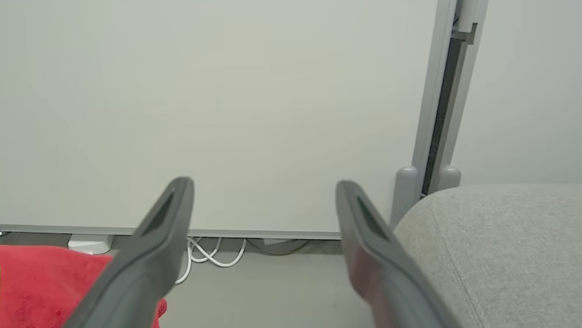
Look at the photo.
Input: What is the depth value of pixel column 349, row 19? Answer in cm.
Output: 59.2
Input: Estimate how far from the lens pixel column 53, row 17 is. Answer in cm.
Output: 59.3
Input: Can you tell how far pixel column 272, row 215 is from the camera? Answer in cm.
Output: 76.6
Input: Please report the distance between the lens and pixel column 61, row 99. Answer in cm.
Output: 65.7
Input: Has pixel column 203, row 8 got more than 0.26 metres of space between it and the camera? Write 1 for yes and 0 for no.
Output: 1
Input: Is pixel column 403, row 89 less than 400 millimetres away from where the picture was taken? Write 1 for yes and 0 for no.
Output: 0
